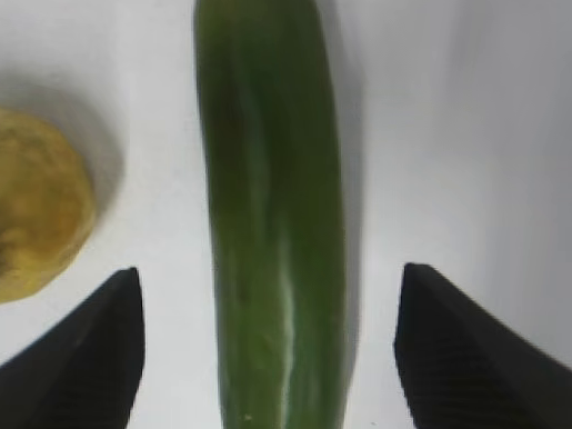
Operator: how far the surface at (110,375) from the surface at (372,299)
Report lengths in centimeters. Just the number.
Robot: 11.5
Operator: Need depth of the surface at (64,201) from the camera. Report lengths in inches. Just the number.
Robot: 6.5
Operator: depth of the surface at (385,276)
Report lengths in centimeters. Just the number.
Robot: 19.3
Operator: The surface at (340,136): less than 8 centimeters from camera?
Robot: No.
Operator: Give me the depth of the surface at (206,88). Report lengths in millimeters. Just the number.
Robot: 152
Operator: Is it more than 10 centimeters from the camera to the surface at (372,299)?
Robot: Yes.
